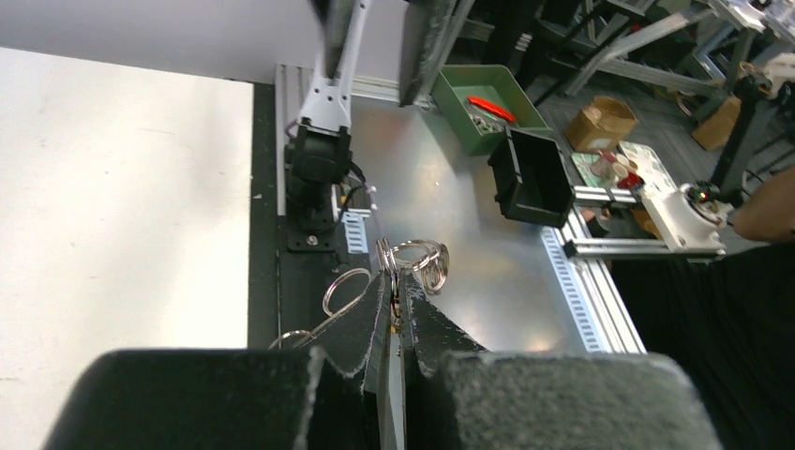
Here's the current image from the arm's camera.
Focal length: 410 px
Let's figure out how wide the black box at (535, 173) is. Roughly 140 mm
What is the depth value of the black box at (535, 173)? Roughly 795 mm
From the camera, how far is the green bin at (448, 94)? Roughly 809 mm
